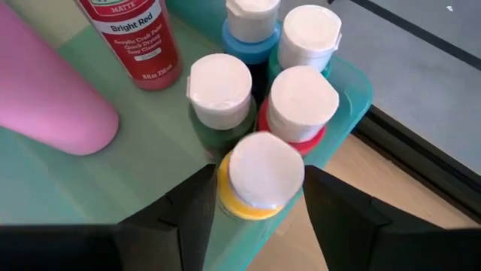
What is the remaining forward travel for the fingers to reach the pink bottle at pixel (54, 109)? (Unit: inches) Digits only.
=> 1.3
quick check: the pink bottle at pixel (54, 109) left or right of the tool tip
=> left
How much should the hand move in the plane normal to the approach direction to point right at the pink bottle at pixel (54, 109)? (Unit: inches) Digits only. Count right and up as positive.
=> -4.4, 0.8
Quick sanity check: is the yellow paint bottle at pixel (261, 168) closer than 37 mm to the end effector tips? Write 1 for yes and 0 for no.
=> 1
